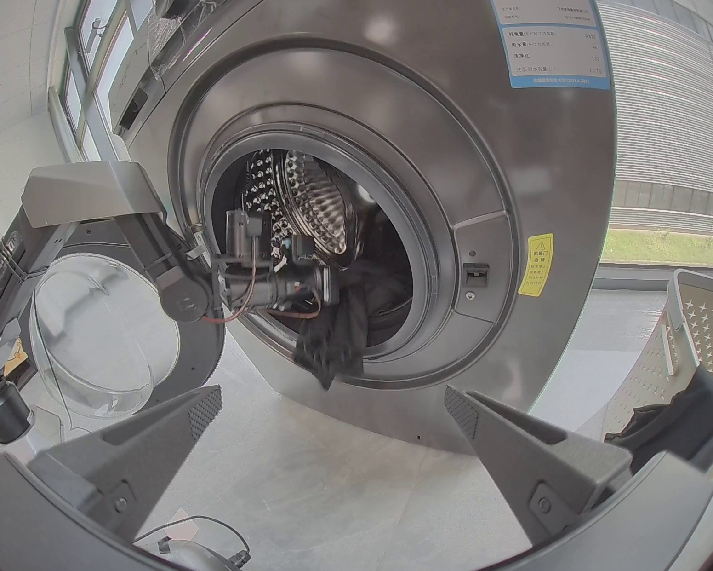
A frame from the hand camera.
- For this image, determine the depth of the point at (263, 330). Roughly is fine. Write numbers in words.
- four hundred twenty-one millimetres
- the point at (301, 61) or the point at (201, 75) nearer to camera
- the point at (301, 61)
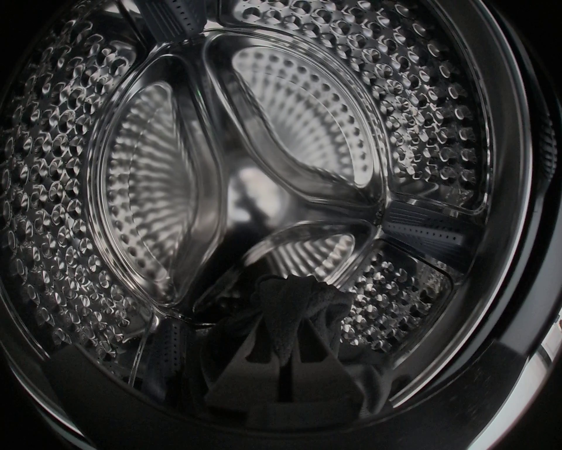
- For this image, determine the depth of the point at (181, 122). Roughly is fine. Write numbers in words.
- one hundred forty-one millimetres
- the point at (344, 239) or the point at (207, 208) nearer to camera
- the point at (207, 208)
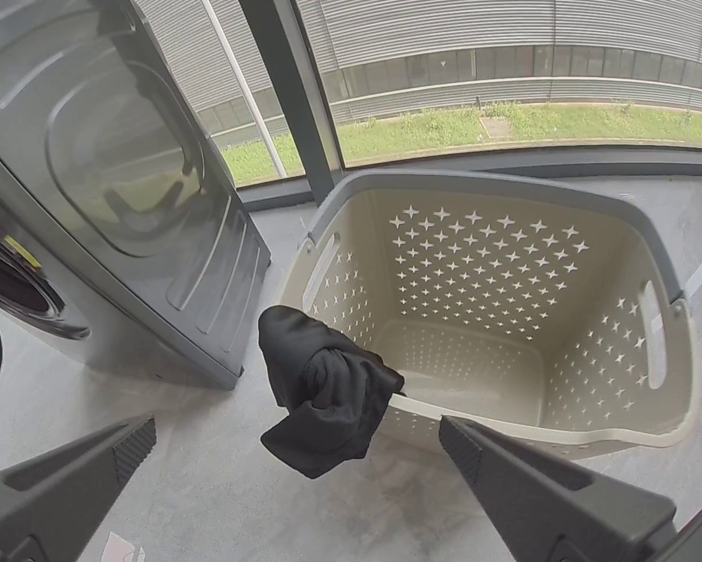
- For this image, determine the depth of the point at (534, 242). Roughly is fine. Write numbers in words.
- three hundred sixty-one millimetres
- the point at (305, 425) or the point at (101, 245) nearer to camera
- the point at (305, 425)
